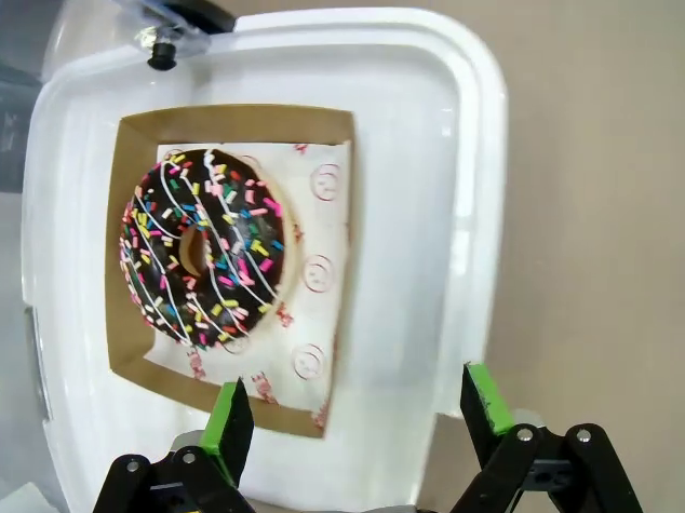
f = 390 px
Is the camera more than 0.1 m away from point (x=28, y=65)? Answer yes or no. yes
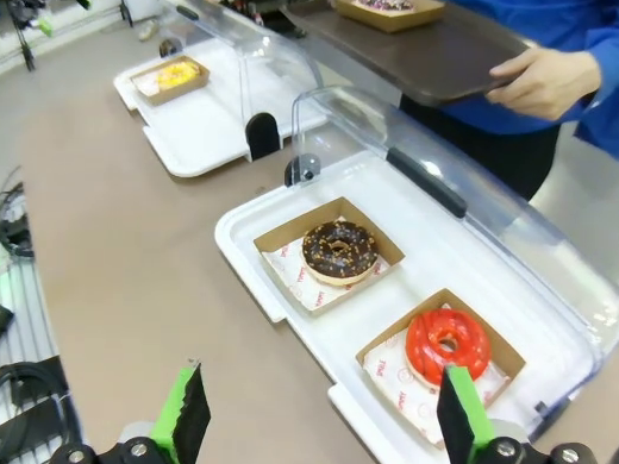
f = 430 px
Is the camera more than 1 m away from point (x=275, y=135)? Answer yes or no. no
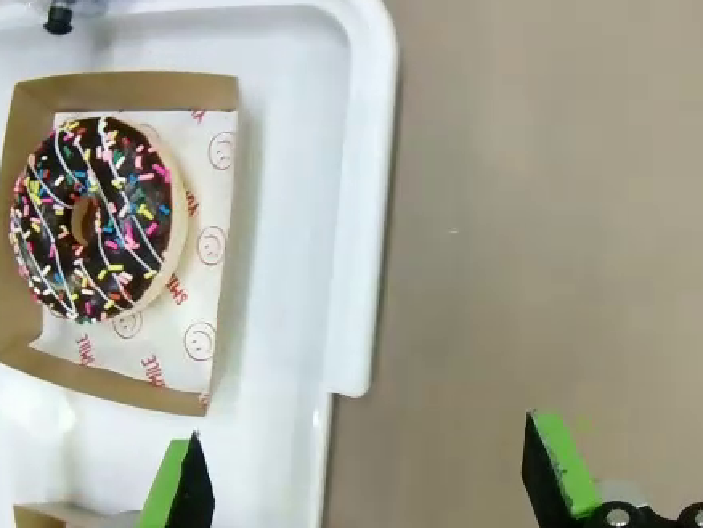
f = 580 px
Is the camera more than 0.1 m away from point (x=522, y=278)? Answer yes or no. yes
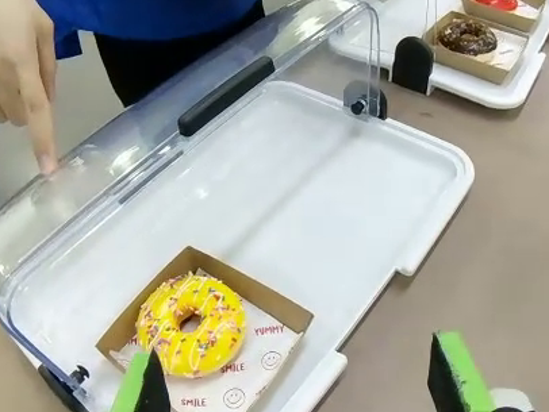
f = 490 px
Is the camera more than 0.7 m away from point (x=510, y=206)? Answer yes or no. no
